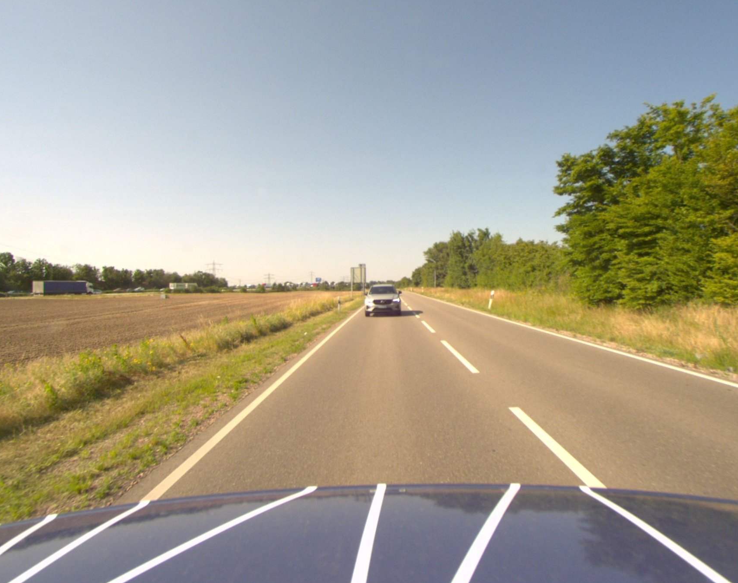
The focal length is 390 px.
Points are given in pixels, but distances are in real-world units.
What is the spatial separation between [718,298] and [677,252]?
194 centimetres

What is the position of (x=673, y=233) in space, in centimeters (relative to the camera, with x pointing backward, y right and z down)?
(-1174, 933, -179)

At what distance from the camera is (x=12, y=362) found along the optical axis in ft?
42.5

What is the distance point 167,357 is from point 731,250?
1402 cm

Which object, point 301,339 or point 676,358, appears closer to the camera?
point 676,358

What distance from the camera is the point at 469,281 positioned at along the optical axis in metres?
45.1

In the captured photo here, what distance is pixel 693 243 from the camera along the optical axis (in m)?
10.6

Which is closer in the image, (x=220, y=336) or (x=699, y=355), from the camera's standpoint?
(x=699, y=355)

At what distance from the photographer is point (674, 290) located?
38.9ft

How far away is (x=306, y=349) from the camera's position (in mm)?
11038

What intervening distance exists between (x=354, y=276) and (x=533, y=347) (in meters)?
43.9

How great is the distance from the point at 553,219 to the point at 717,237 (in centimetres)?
731

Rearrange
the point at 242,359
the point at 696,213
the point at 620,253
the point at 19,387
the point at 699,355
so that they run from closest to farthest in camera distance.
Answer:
1. the point at 19,387
2. the point at 699,355
3. the point at 242,359
4. the point at 696,213
5. the point at 620,253

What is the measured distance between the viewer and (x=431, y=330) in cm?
1401

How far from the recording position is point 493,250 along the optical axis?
35622 mm

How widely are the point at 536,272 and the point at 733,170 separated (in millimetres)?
18062

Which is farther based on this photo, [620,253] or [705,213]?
[620,253]

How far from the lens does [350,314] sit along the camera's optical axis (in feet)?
77.4

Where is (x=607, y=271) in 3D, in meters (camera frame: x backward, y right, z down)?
(-15.48, 9.57, -0.78)

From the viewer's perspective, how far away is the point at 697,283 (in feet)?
35.6

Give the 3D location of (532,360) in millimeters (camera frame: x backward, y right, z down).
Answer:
(-8248, 3466, 1447)

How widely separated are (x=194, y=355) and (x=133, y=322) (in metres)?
22.8

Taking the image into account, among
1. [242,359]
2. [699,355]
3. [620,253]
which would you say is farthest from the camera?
[620,253]
